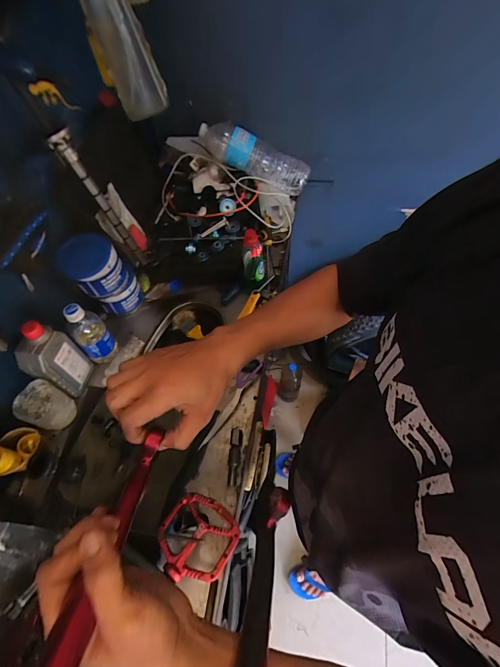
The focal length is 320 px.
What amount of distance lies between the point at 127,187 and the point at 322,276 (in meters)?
0.688

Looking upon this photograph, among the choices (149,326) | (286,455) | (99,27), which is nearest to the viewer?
(99,27)

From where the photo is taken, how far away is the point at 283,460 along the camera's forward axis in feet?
4.415

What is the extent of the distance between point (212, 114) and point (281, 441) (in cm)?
121.6

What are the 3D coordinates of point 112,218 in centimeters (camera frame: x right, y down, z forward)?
(-28.0, -23.4, 65.4)

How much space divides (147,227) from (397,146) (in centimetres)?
72.0

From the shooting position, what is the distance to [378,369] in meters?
0.295

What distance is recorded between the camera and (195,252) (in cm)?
78.3

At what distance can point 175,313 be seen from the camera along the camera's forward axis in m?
0.744

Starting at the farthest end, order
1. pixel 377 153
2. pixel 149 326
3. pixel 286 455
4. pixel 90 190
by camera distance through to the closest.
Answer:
1. pixel 286 455
2. pixel 377 153
3. pixel 149 326
4. pixel 90 190

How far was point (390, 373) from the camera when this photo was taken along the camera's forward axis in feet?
0.887

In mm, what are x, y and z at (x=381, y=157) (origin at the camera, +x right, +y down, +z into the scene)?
(366, -490, 892)

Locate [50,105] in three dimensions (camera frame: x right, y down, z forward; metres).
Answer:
(-0.372, -0.425, 0.598)

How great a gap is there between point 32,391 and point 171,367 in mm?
402

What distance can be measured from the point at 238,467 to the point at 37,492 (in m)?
0.340

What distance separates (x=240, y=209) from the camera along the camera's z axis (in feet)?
2.692

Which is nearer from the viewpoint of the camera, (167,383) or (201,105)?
(167,383)

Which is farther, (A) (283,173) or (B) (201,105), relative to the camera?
(A) (283,173)

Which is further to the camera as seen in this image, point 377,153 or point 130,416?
point 377,153

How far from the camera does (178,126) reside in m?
0.896

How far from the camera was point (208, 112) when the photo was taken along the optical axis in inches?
32.75

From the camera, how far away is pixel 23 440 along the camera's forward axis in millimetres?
547

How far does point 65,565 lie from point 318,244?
3.540 ft
